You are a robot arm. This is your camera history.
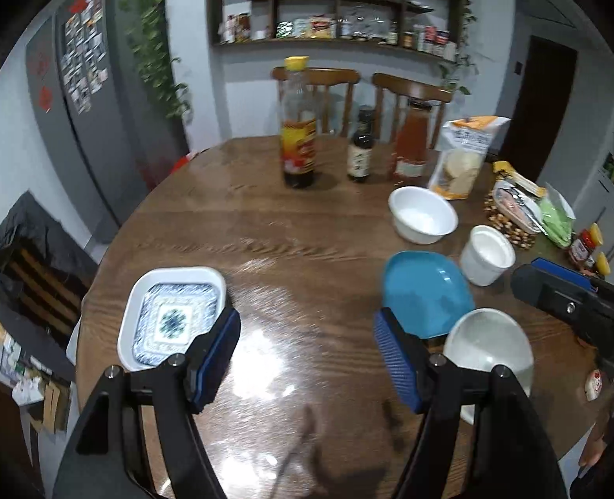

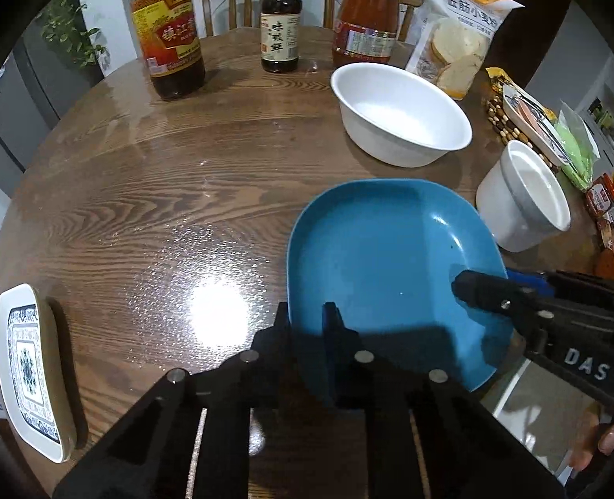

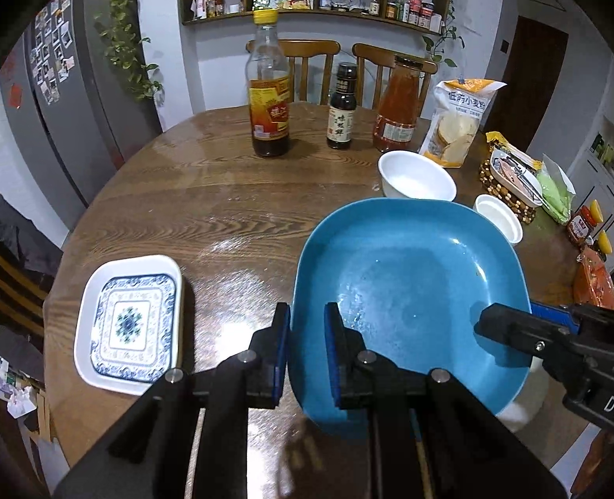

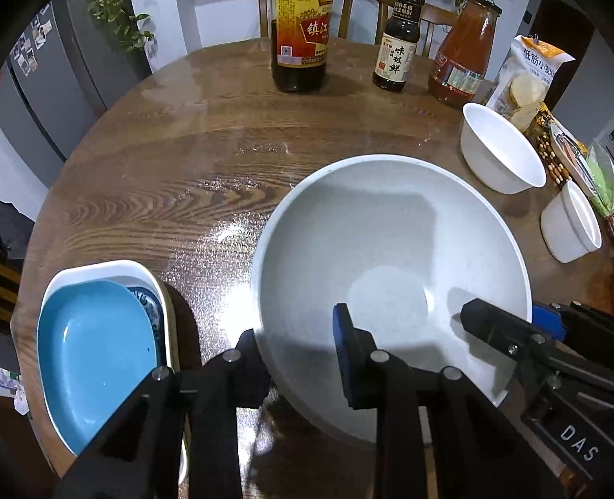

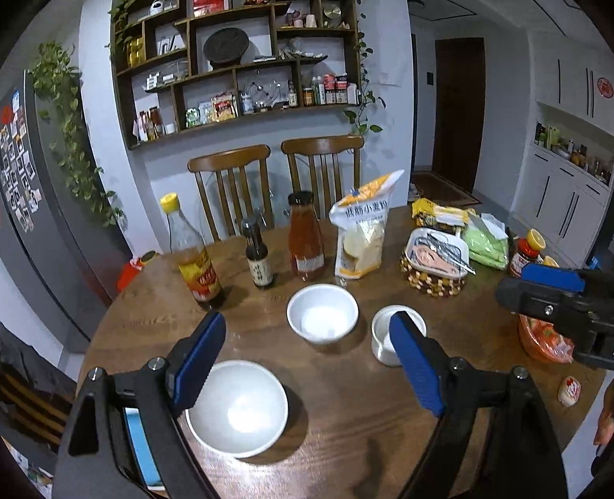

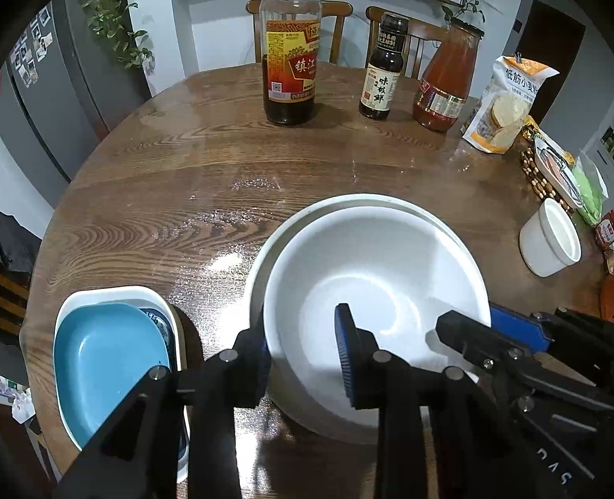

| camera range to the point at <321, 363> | 12.1cm. |
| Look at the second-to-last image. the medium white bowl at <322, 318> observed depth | 42.7cm. |
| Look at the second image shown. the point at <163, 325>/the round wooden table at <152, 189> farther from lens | The round wooden table at <152, 189>. |
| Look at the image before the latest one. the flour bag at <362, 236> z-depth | 45.8cm. |
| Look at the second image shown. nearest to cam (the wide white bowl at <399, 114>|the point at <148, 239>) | The point at <148, 239>. |
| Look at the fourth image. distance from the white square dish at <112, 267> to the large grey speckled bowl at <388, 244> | 17.5cm. |
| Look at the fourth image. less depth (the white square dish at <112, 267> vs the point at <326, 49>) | The white square dish at <112, 267>. |
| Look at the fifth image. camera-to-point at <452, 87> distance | 221.1cm. |
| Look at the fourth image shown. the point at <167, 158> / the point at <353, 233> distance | 18.7cm. |
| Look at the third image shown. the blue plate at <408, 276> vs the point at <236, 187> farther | The point at <236, 187>. |
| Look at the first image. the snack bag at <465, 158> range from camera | 37.4cm. |
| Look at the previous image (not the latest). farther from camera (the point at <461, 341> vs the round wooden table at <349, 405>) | The point at <461, 341>. |
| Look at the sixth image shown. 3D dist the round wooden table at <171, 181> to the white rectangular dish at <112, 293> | 13.8cm. |
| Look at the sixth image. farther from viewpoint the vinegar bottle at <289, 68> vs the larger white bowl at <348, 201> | The vinegar bottle. |
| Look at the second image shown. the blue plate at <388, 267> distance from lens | 13.4cm. |
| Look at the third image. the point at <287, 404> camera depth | 17.7cm. |
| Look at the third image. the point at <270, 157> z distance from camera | 37.9cm. |
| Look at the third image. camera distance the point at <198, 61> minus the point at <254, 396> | 88.0cm. |
